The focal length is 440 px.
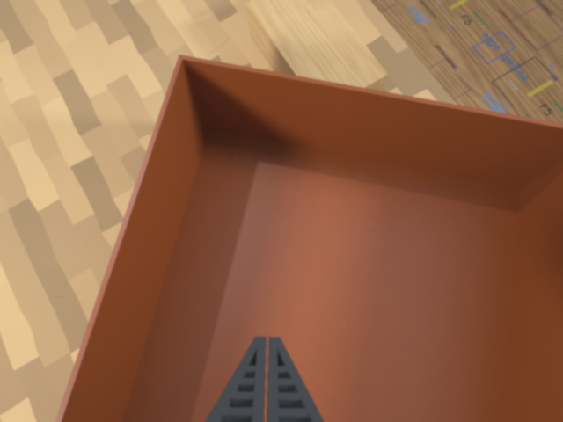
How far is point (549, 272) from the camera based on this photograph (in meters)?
0.25

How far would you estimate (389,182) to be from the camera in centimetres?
31.4

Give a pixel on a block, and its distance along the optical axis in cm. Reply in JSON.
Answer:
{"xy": [312, 42], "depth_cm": 30.9}

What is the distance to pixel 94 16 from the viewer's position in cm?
36.5

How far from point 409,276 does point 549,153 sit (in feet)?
0.37

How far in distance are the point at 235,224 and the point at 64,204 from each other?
0.414 feet

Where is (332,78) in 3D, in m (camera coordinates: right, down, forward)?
(0.035, -0.091, 0.301)

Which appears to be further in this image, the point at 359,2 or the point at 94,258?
the point at 359,2

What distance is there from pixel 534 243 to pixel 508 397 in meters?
0.10

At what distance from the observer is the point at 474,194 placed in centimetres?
31.0

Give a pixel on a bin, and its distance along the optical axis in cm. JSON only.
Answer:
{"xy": [332, 256], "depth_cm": 30.0}

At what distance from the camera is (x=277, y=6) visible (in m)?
0.32

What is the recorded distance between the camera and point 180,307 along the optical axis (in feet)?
0.96

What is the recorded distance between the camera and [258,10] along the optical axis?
0.32 m

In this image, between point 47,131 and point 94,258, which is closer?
point 94,258

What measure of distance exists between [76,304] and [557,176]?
31.9 cm

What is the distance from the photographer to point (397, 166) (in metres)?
0.32

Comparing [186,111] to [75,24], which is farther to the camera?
[75,24]

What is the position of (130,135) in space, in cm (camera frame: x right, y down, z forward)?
(-11.5, -5.7, 33.3)
